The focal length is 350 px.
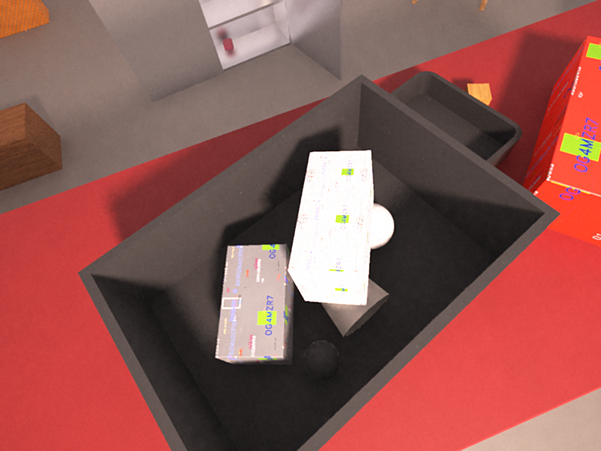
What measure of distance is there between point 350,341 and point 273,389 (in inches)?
3.96

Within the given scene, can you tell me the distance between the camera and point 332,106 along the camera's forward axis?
418 mm

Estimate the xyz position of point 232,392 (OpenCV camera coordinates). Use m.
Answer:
(-0.075, 0.185, 0.393)

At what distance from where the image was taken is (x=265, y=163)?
0.41m

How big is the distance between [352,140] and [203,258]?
0.863 ft

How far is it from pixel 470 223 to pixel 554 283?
0.379ft

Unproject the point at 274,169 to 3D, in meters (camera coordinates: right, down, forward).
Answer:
(-0.031, -0.068, 0.429)

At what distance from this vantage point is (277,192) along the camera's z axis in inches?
18.50

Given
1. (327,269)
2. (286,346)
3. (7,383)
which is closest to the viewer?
(327,269)

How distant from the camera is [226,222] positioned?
17.31 inches

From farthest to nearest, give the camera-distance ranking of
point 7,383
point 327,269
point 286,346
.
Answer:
point 7,383 → point 286,346 → point 327,269

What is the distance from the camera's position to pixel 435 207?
0.46 meters

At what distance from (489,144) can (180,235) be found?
17.12 inches

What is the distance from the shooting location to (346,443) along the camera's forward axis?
36.3 centimetres

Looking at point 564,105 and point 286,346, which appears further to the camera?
point 564,105

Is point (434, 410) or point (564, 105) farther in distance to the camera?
point (564, 105)

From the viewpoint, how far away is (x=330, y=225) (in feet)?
1.05

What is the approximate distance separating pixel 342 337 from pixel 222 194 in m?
0.21

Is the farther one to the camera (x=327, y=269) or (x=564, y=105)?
(x=564, y=105)

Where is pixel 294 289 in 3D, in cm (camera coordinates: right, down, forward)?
(-0.7, 7.8, 43.8)

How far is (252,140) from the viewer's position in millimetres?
556

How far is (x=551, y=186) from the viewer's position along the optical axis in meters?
0.39
